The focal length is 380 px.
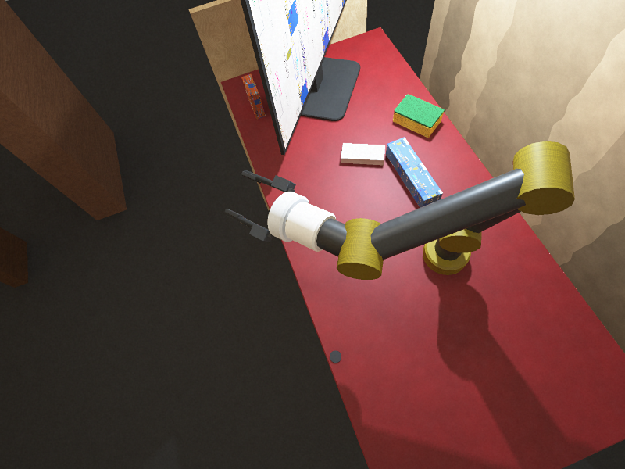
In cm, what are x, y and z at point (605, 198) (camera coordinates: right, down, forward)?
(63.2, -7.8, 81.9)

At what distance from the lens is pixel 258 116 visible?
1008 millimetres

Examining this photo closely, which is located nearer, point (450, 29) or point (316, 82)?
point (316, 82)

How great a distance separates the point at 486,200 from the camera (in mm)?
520

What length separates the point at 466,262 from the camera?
750mm

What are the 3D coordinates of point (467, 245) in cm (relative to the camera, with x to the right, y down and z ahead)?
(26.9, 2.0, 65.9)

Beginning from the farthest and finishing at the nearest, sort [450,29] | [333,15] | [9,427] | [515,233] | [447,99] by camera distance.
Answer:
[9,427], [447,99], [450,29], [333,15], [515,233]

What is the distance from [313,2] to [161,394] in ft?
5.121

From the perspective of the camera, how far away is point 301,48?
2.632 feet

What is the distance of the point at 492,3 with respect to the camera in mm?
923

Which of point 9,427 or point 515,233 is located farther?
point 9,427

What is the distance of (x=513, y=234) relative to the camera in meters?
0.801

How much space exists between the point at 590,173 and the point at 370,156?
1.570 feet

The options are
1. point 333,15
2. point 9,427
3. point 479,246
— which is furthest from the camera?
point 9,427

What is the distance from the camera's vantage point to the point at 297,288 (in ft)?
5.797

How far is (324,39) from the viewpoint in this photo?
3.099 ft

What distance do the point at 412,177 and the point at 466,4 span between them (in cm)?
54.9

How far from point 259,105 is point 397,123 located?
13.91 inches

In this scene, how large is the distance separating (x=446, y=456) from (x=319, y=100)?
0.843 metres

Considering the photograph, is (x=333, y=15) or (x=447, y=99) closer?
(x=333, y=15)

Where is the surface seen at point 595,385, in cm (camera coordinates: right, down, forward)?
(49.4, 26.4, 66.3)

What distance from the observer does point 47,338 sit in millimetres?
1772

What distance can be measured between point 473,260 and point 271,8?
1.981 feet
